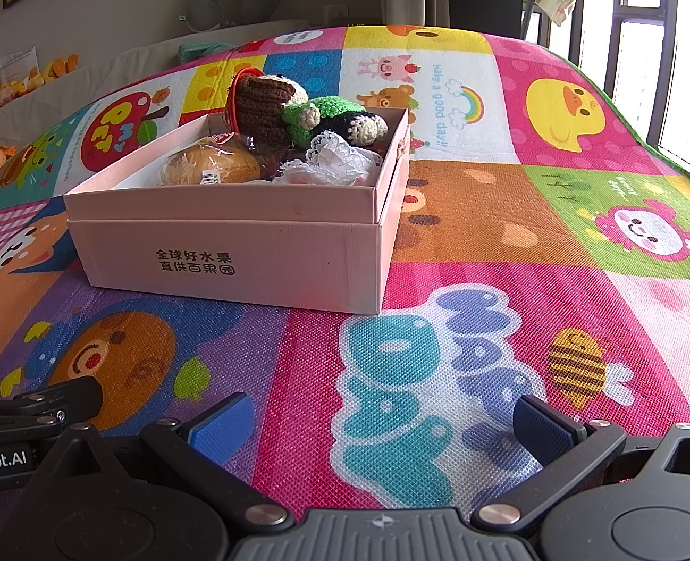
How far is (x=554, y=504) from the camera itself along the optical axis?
53 millimetres

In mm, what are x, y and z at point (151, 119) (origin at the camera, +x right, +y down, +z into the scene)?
(-257, -212, 446)

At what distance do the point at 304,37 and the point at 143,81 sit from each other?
0.823ft

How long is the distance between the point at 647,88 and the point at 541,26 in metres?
1.340

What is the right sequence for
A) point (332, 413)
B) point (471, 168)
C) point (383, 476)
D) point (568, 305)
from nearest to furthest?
point (383, 476), point (332, 413), point (568, 305), point (471, 168)

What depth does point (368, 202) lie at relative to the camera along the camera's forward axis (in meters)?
0.165

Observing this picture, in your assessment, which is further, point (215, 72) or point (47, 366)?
point (215, 72)

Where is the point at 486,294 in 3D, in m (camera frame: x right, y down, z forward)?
(0.078, 0.007, 0.210)

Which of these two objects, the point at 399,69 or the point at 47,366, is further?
the point at 399,69

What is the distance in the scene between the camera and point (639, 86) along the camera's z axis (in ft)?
6.530

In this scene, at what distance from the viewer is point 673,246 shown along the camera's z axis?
0.834 ft

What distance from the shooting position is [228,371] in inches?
6.86

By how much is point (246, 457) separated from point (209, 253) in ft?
0.342

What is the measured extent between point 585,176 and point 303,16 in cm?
113.4

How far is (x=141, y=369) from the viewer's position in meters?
0.176

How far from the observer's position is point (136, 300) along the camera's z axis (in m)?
0.222

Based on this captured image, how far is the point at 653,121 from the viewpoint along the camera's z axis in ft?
6.159
